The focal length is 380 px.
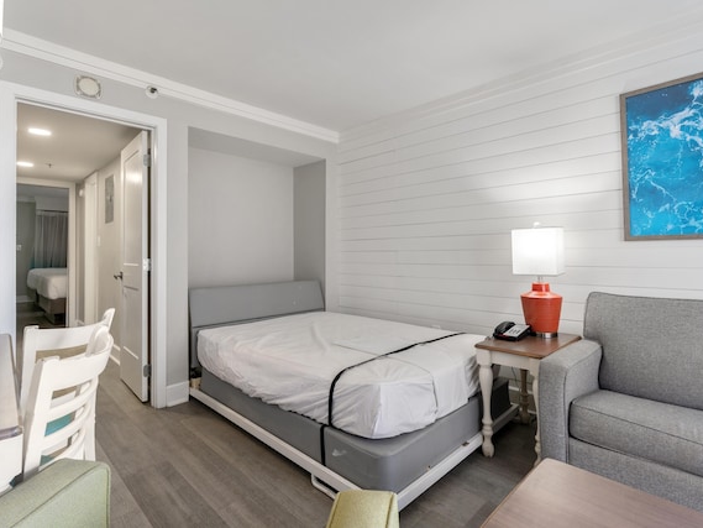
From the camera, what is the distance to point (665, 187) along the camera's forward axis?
7.51 ft

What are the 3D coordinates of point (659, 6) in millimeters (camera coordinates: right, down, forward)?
(1698, -1419, 2117)

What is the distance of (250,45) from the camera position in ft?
8.21

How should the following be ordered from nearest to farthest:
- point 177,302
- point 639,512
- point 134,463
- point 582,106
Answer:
point 639,512 < point 134,463 < point 582,106 < point 177,302

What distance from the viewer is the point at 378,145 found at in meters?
3.90

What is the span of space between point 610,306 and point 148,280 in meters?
3.26

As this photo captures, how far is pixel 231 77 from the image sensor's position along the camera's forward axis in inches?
116

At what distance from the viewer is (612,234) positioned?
2490 mm

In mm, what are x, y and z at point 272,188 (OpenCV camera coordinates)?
(-923, -877, 4455)

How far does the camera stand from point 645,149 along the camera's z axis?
235 centimetres

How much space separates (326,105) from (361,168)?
0.79 metres

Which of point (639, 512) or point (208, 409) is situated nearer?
point (639, 512)

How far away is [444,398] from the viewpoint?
202 cm

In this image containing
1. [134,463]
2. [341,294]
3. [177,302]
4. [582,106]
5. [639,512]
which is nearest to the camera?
[639,512]

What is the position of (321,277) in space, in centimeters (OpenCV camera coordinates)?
(-33, 15, 426)

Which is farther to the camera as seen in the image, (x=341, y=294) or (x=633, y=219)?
(x=341, y=294)

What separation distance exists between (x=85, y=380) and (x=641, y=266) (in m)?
2.90

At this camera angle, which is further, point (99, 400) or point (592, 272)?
point (99, 400)

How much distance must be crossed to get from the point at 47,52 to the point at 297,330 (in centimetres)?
248

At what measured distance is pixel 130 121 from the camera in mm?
2836

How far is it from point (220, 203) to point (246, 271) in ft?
2.56

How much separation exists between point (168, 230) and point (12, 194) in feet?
3.14

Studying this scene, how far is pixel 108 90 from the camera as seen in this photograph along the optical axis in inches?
107
